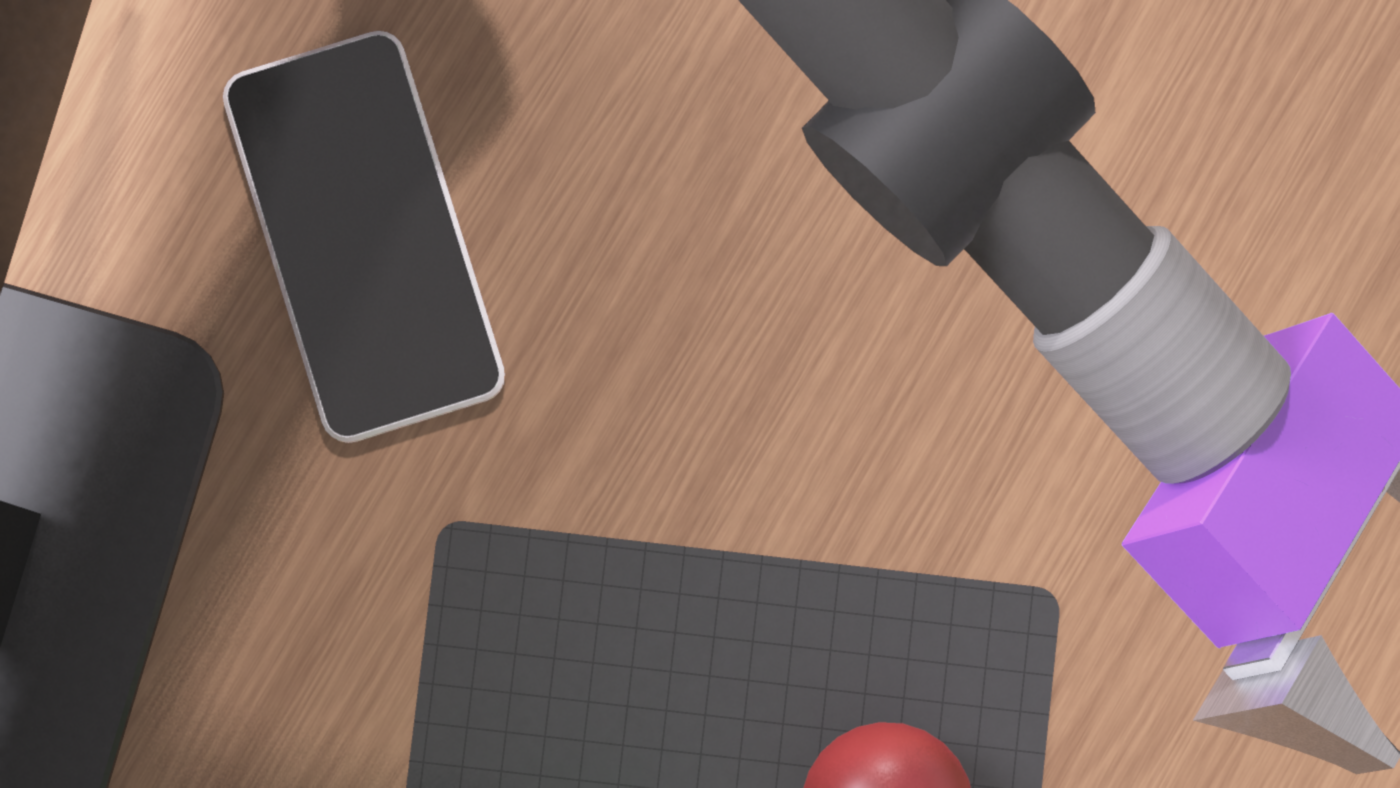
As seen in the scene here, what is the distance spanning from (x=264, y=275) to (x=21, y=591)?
0.155m

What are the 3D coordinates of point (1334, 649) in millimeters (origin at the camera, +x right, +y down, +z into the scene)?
(249, 100, 1272)

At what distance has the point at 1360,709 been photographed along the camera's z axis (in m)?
1.017

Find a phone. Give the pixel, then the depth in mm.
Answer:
(363, 236), 1273 mm

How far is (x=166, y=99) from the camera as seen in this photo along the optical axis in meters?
1.285

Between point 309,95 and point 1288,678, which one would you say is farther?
point 309,95

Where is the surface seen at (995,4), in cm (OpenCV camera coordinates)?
(8.8, -11.6, 97.0)

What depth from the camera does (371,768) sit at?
4.138ft

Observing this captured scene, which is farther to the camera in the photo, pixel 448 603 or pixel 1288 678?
pixel 448 603

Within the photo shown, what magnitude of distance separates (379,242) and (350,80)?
6.5cm

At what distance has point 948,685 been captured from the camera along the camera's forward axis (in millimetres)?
1267

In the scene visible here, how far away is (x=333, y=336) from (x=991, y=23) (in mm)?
389

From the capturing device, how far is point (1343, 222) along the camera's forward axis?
1289 millimetres

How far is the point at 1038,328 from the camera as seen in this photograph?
3.308 ft

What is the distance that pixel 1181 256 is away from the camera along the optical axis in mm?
1000

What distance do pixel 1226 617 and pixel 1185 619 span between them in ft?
0.840

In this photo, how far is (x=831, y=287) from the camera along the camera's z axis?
1283 millimetres
